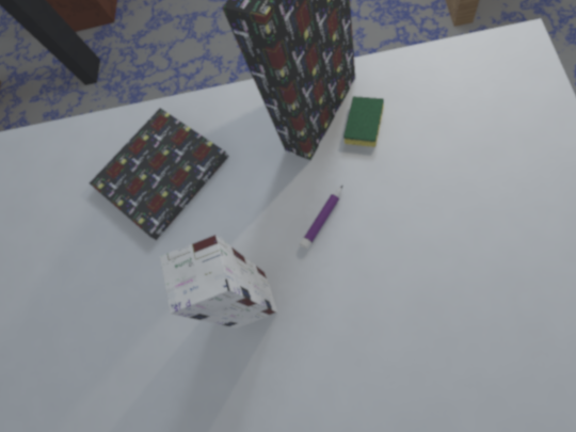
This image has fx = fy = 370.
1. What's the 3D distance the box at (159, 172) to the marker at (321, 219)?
32.9 cm
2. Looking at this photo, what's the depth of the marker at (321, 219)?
61.1 cm
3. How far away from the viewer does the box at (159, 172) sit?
71.5 cm
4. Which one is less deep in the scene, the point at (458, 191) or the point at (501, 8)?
The point at (458, 191)
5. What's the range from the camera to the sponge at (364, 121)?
65.2 cm
